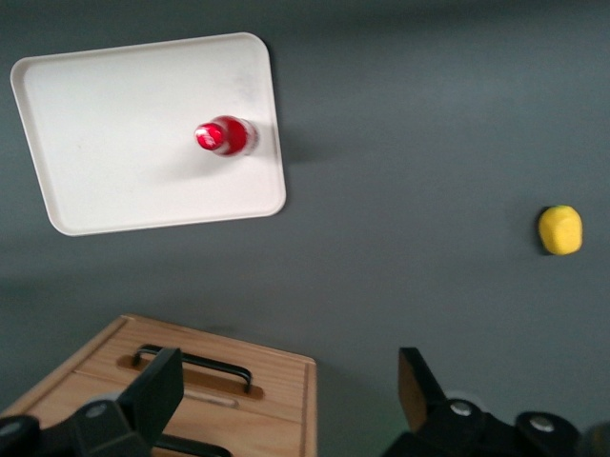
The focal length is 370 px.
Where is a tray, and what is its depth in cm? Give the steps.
Pixel: (106, 162)
Edges: (30, 150), (276, 121)
Apparent size = sqrt((276 - 30)**2 + (150 - 121)**2) = 248 px
True size ~ 38.2 cm
Depth = focal length * true size / apparent size = 370 * 38.2 / 248 = 57.0 cm
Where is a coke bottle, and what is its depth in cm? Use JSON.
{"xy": [224, 136], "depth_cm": 38.7}
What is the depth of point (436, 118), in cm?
55.1
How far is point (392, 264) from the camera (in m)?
0.606
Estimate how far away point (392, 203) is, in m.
0.582
